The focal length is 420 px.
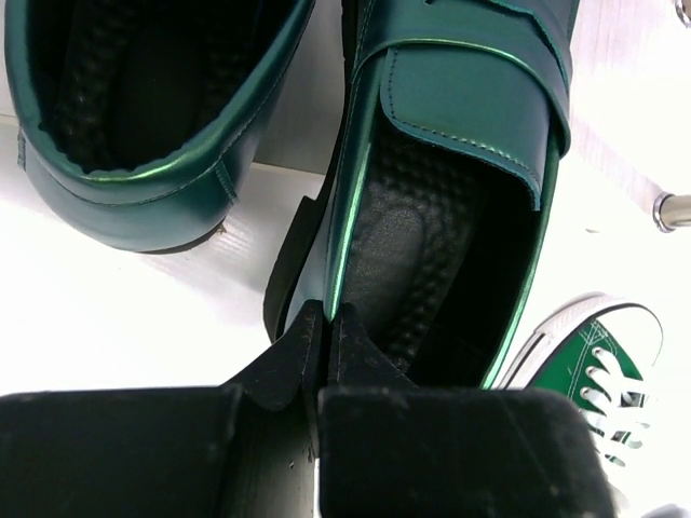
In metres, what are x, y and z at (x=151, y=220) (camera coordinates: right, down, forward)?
(-0.058, -0.013, 0.125)

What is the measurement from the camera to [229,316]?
276mm

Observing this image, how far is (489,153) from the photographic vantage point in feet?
0.396

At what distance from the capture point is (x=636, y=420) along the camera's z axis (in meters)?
0.303

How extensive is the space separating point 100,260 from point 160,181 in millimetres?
174

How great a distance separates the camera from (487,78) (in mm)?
124

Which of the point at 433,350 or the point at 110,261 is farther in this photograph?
the point at 110,261

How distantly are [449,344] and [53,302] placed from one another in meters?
0.226

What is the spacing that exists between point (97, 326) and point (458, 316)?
21.2 centimetres

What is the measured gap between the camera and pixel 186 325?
10.52 inches

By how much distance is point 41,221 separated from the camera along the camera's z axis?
9.47 inches

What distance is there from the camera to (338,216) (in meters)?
0.121

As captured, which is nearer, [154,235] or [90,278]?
[154,235]

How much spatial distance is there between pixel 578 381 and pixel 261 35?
1.033ft

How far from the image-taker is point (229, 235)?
27.5cm

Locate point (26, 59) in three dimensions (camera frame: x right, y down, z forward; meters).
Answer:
(-0.081, -0.052, 0.106)

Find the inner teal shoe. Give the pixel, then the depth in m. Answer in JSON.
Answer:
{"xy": [454, 216], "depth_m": 0.166}

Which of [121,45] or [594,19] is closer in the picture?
[121,45]
